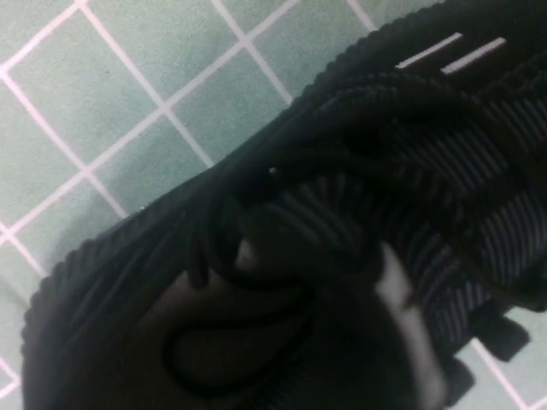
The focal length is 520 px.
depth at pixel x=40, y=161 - 24 cm
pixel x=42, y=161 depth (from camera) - 24 cm
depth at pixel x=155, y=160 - 24 cm
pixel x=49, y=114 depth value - 24 cm
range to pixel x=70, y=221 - 25 cm
